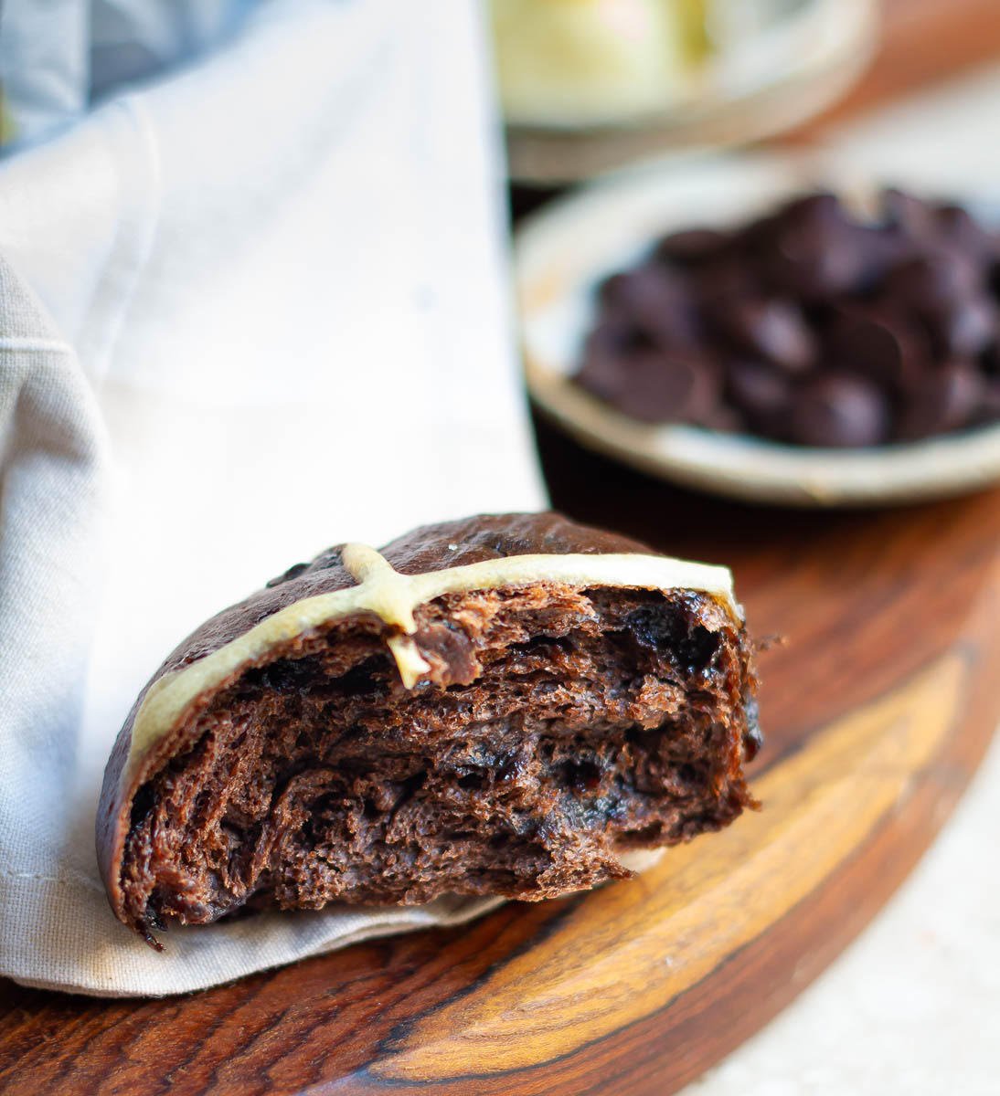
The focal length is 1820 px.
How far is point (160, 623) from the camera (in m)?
0.21
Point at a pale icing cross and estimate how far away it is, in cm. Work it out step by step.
Location: (402, 623)
Opposite edges: (153, 684), (727, 570)
Apparent span = √((727 - 153)² + (684 - 570)²) = 585 px
True span ≈ 5.7 cm
Depth = focal length · true span / apparent span = 1820 · 5.7 / 585 = 17.7 cm
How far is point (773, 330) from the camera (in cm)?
28.0
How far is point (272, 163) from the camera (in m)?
0.23
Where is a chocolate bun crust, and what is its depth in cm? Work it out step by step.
Location: (431, 728)
Opposite edges: (102, 805), (749, 651)
Apparent span = √((749 - 102)² + (805 - 651)²) = 665 px
True span ≈ 6.9 cm
Depth = focal length · true span / apparent span = 1820 · 6.9 / 665 = 18.9 cm
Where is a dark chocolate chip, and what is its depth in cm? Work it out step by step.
Location: (666, 387)
Opposite edges: (622, 388), (716, 388)
Apparent span = 716 - 622 = 94 px
True span ≈ 1.4 cm
Depth = focal length · true span / apparent span = 1820 · 1.4 / 94 = 27.1 cm
